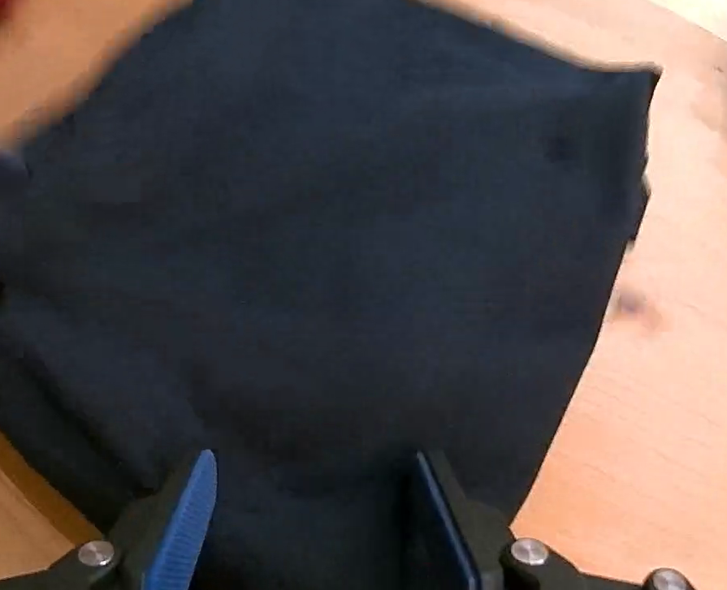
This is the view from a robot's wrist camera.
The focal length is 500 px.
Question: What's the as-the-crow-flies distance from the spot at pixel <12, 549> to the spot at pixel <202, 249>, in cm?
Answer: 14.9 centimeters

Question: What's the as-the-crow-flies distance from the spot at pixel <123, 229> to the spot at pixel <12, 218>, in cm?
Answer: 6.8 centimeters

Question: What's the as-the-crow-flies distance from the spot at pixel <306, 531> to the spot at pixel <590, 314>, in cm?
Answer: 12.8 centimeters

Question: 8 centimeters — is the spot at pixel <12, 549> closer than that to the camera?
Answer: Nope

